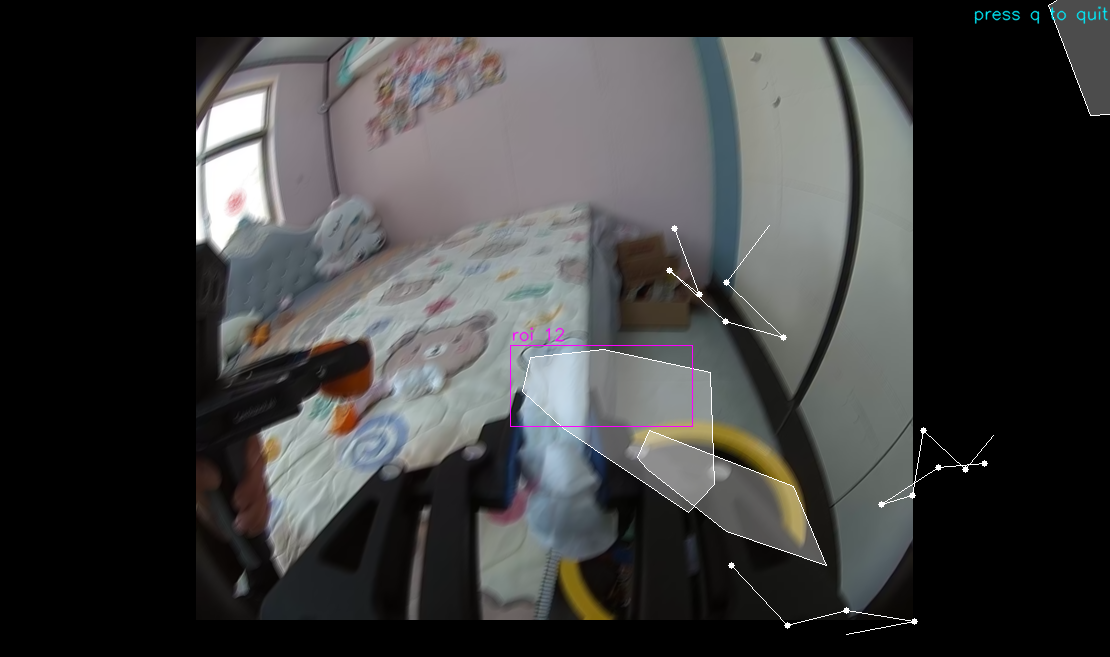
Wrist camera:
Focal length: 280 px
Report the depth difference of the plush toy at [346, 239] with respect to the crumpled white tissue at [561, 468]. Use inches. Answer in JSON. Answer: {"estimate_in": 60.7}
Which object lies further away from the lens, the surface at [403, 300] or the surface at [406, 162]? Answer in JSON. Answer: {"estimate": "surface at [406, 162]"}
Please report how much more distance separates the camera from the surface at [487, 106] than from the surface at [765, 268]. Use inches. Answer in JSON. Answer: {"estimate_in": 16.8}
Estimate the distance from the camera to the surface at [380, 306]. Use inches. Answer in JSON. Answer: {"estimate_in": 28.8}
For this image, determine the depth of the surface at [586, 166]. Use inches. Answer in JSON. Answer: {"estimate_in": 55.1}
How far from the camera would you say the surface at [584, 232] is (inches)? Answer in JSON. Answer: {"estimate_in": 41.5}
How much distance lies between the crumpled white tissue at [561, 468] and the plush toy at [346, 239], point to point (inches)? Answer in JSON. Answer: {"estimate_in": 93.5}
